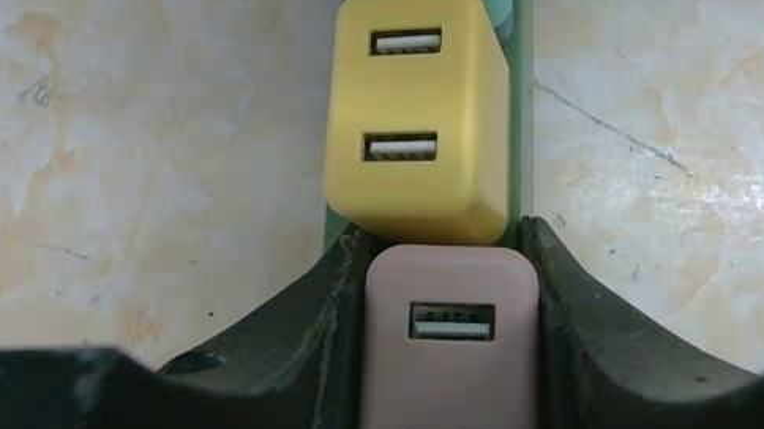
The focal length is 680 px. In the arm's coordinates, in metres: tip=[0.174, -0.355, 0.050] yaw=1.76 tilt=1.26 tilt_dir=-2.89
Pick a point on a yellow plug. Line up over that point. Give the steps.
Yellow plug: pixel (419, 95)
Going straight down, the gripper lands at: (451, 235)
Offset right in the picture ≈ 0.003 m
Offset up in the picture ≈ 0.011 m
Picture right, in the arm's axes = (cos(yaw), sin(yaw)) = (cos(1.76), sin(1.76)) = (-0.188, 0.982)
Picture up, in the arm's axes = (-sin(yaw), cos(yaw)) = (-0.982, -0.188)
Move = offset right × picture right + offset up × picture up = 0.003 × (-0.188, 0.982) + 0.011 × (-0.982, -0.188) = (-0.011, 0.001) m
New position = tip + move = (0.174, -0.355) + (-0.011, 0.001) = (0.163, -0.354) m
Distance to move = √((-0.011)² + 0.001²) = 0.011 m
Lined up before moving (within 0.02 m)? 0.011 < 0.02, so yes
